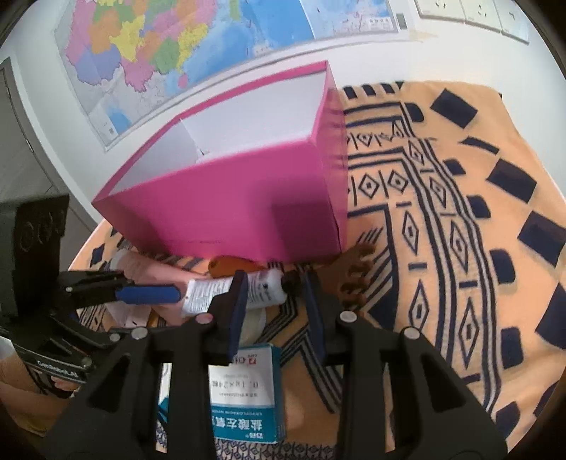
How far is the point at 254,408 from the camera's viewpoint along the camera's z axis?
0.09 metres

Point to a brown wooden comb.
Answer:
(357, 265)

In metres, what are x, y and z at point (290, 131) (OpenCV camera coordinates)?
(0.026, -0.148, 0.334)

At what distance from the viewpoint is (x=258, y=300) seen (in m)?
0.13

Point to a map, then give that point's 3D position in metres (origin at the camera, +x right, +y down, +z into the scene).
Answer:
(198, 46), at (-0.142, -0.328, 0.289)

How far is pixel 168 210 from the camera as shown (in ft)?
0.53

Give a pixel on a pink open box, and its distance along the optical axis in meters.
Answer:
[240, 208], 0.137 meters

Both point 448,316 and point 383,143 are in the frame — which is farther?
point 383,143

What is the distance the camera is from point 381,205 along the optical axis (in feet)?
0.60

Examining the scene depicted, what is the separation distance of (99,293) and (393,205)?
0.899 feet

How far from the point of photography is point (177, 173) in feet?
0.41

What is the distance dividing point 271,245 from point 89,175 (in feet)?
3.83

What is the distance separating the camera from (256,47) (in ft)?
0.91

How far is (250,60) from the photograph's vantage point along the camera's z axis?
0.977ft

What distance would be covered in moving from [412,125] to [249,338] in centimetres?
32.8

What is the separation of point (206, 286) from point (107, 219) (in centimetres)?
19.3

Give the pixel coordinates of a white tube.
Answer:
(210,291)

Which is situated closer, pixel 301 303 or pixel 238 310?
pixel 238 310

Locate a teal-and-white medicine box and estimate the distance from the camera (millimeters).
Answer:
(244, 389), 100 millimeters

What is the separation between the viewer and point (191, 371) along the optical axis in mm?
52

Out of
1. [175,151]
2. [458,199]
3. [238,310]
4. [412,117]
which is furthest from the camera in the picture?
[175,151]

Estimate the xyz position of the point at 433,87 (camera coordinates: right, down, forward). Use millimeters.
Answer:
(235, -199, 209)
